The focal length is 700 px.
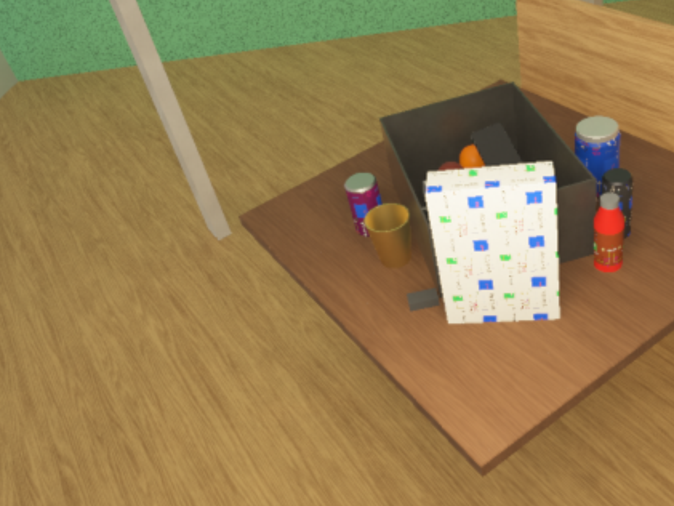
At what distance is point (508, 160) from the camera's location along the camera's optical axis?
1358mm

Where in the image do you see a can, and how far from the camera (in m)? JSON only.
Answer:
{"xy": [362, 199], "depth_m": 1.388}

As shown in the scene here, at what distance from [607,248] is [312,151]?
6.213 ft

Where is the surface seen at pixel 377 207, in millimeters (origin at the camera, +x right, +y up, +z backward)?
(78, 89, -1351)

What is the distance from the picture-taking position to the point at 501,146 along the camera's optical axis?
1368mm

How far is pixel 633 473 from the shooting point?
1563mm

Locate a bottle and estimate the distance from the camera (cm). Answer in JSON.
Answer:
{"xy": [609, 234], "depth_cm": 117.0}

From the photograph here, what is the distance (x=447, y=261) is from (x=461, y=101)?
49.9 cm

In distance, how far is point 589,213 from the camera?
120.6 cm

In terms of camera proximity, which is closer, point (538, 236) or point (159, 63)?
point (538, 236)

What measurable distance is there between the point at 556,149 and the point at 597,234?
0.21m

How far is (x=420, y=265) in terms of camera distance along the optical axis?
1.35m

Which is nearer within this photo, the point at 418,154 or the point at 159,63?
the point at 418,154

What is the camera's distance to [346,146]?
2918 millimetres

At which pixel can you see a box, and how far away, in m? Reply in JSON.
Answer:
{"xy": [497, 242], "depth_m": 1.082}

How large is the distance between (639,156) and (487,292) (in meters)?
0.57

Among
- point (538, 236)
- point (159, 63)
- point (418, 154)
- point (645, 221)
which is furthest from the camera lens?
point (159, 63)

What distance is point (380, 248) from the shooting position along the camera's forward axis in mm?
1332

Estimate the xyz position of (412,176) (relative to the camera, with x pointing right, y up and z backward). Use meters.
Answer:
(0.171, 0.173, -1.578)

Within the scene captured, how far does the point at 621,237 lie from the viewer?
1.18 meters

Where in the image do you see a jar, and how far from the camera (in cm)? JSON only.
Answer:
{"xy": [597, 146], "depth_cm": 130.4}
